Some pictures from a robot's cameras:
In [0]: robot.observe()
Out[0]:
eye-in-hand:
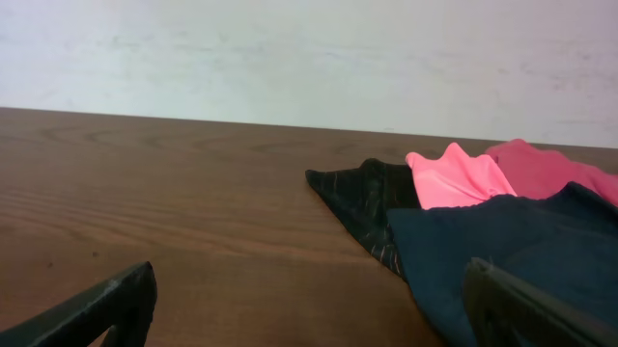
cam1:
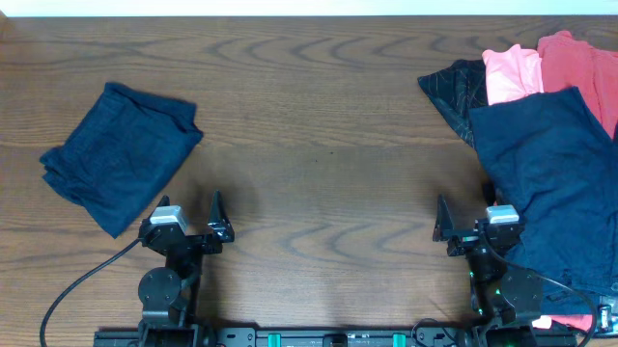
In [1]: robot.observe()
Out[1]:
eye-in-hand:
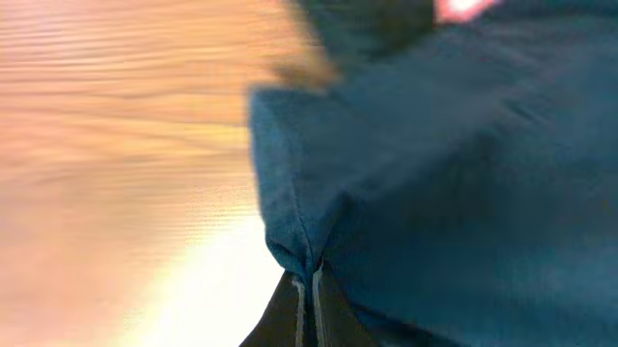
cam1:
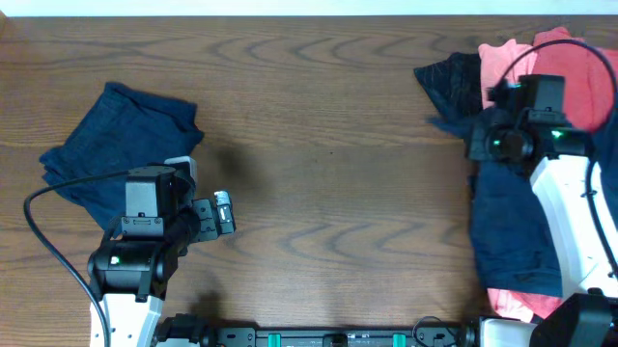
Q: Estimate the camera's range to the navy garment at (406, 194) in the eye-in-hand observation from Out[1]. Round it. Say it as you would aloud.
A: Twenty-three centimetres
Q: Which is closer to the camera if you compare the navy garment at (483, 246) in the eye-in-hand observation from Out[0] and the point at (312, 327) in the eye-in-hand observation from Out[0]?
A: The point at (312, 327) in the eye-in-hand observation from Out[0]
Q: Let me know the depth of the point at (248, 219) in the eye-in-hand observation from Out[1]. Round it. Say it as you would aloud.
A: Twenty-five centimetres
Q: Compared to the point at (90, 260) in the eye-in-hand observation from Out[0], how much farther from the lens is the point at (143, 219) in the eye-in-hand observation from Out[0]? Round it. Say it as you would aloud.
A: Six centimetres
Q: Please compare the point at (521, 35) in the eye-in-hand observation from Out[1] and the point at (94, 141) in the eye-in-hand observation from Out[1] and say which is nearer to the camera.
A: The point at (521, 35) in the eye-in-hand observation from Out[1]
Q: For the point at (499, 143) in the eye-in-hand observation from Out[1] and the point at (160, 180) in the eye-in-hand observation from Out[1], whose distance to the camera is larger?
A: The point at (160, 180) in the eye-in-hand observation from Out[1]
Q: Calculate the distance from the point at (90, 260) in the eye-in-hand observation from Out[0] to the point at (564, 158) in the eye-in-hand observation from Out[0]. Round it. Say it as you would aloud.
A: Sixty-three centimetres
